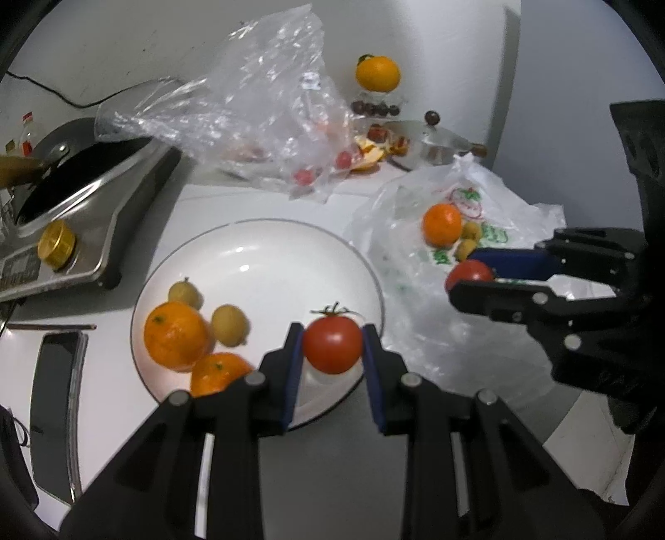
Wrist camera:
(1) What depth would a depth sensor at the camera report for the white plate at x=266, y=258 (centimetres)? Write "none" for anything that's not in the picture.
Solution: 21.4
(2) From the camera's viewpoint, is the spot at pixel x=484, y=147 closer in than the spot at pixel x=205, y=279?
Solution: No.
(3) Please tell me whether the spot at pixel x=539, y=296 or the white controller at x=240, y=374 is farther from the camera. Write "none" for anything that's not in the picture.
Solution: none
